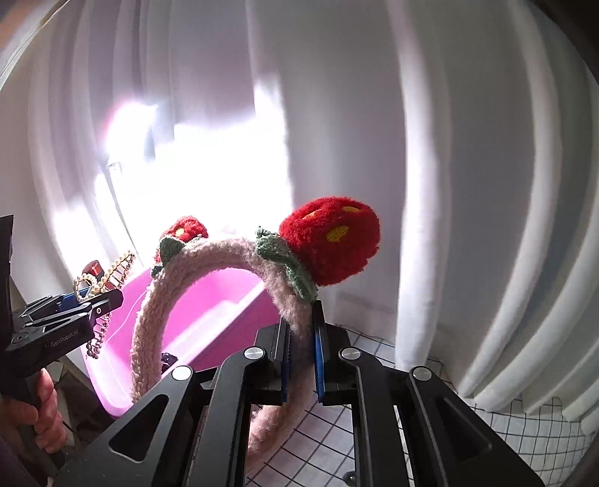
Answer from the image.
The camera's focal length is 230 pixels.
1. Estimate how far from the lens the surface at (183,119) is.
About 34.9 cm.
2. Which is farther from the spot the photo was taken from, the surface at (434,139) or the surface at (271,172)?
The surface at (271,172).
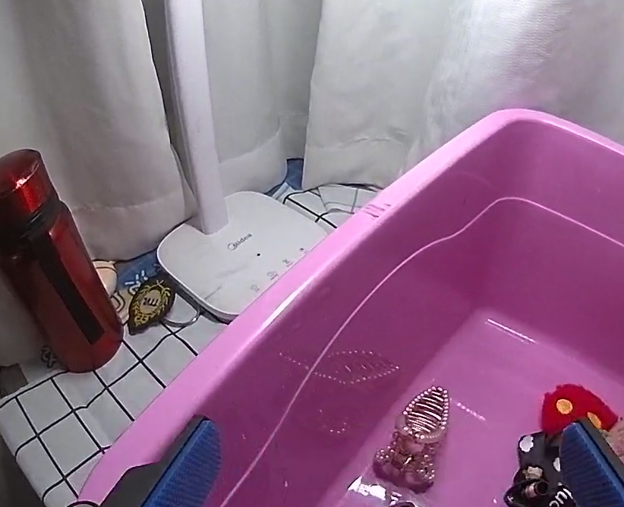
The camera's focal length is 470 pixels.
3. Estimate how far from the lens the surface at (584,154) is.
About 26.8 cm.
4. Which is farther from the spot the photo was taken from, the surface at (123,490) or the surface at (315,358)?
The surface at (315,358).
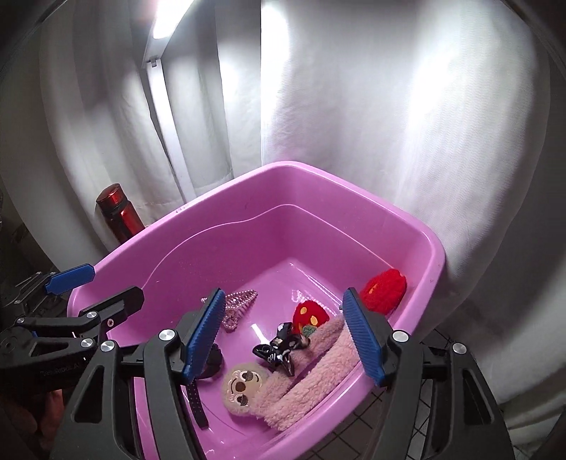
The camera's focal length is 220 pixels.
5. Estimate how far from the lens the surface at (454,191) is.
About 14.0 cm.
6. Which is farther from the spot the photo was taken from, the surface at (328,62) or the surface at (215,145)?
The surface at (215,145).
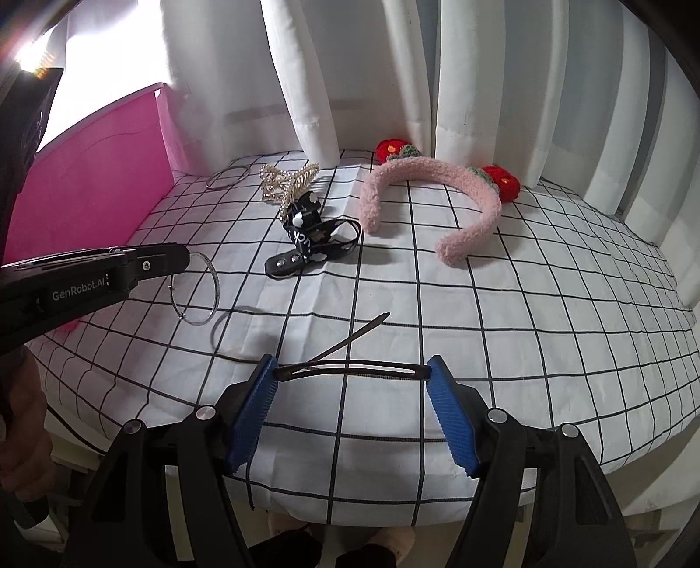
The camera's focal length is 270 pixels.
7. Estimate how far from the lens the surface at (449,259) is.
About 21.4 cm.
